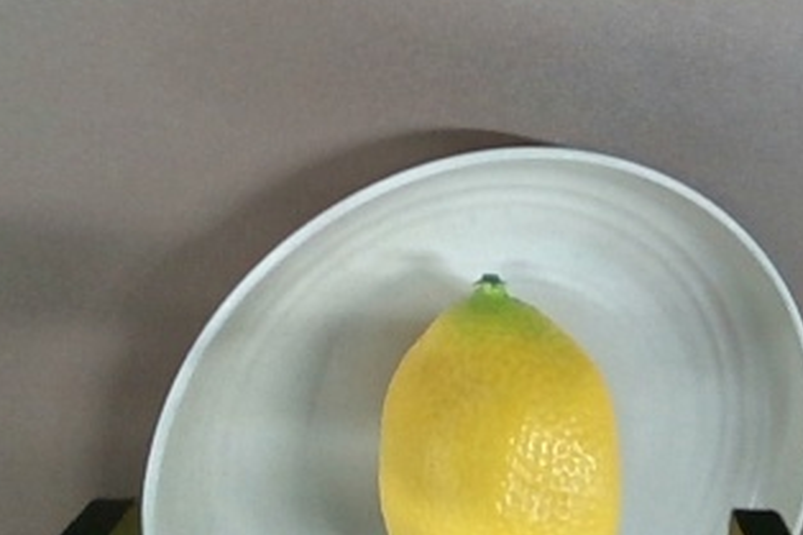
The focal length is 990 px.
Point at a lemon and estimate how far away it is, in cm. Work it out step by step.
Pixel: (499, 462)
Edge pixels: (379, 454), (617, 454)
Span in pixels = 617 - 379 = 238 px
Real span: about 5.9 cm
Distance = focal length * real span / span in pixels = 990 * 5.9 / 238 = 24.5 cm
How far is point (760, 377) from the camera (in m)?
0.302
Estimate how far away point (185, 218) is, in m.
0.261
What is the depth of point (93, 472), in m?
0.267
